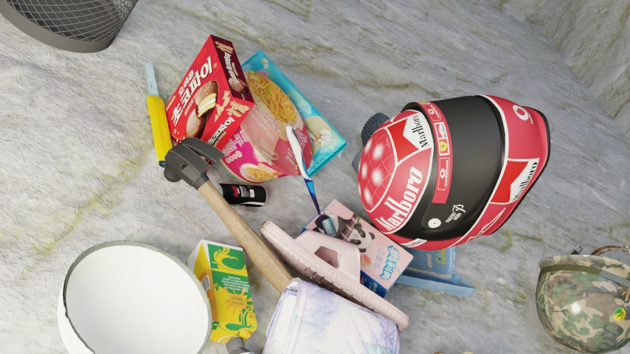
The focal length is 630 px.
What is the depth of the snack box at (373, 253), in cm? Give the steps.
Edges: (312, 219), (396, 280)
True span ~ 15.6 cm
Apparent span = sqrt((396 - 312)**2 + (280 - 219)**2) = 104 px
Distance from the camera = focal length * true span / apparent span = 630 * 15.6 / 104 = 94.5 cm
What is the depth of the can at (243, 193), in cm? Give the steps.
Edges: (221, 192), (266, 195)
True span ~ 6.5 cm
Apparent span = sqrt((266 - 221)**2 + (195 - 192)**2) = 45 px
Distance from the camera = focal length * true span / apparent span = 630 * 6.5 / 45 = 91.0 cm
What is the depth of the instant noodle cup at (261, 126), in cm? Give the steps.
Edges: (259, 72), (259, 183)
True span ~ 17.0 cm
Apparent span = 183 - 72 = 111 px
Distance from the camera = focal length * true span / apparent span = 630 * 17.0 / 111 = 96.5 cm
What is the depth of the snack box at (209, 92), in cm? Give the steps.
Edges: (232, 43), (172, 140)
True span ~ 16.2 cm
Apparent span = sqrt((232 - 172)**2 + (140 - 43)**2) = 114 px
Distance from the camera = focal length * true span / apparent span = 630 * 16.2 / 114 = 89.5 cm
